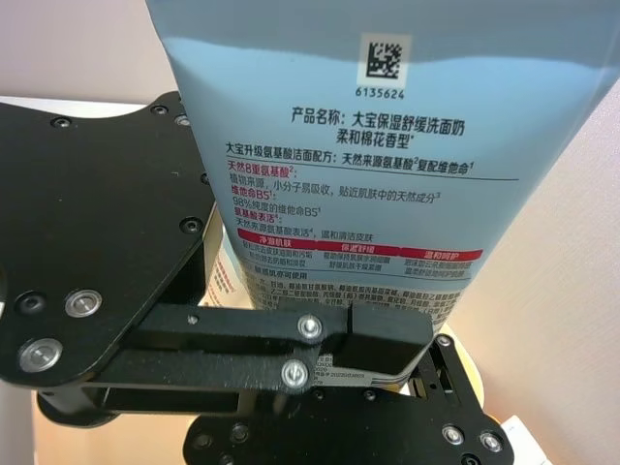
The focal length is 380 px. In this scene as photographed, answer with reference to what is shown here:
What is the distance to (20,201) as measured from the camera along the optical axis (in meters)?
0.075

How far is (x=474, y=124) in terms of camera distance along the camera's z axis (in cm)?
6.1

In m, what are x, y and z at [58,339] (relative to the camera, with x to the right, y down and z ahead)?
(-0.041, 0.017, 0.061)

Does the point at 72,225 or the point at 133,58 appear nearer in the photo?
the point at 72,225

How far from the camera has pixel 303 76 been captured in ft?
0.198

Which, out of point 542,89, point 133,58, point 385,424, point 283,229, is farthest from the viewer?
point 133,58

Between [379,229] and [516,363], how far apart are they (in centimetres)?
32.8

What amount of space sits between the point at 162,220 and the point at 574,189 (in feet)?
1.005

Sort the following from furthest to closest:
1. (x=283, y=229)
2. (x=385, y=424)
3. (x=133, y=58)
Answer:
(x=133, y=58)
(x=385, y=424)
(x=283, y=229)

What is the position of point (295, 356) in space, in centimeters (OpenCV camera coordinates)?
(-0.3, 2.4, 7.5)

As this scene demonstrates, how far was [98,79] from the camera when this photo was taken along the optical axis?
545mm

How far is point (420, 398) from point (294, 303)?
0.056 metres

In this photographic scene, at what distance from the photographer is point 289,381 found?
0.072 m

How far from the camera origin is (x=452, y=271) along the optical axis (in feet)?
0.276

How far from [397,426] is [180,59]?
0.356 ft

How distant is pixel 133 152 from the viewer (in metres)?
0.092

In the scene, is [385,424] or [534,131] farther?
[385,424]

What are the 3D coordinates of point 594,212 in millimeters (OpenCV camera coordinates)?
(205, -15, 273)

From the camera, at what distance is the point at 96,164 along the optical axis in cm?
8.6

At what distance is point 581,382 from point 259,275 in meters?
0.317

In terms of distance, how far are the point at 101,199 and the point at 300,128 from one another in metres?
0.046

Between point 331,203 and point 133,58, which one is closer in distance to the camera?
point 331,203

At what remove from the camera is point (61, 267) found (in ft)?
0.223
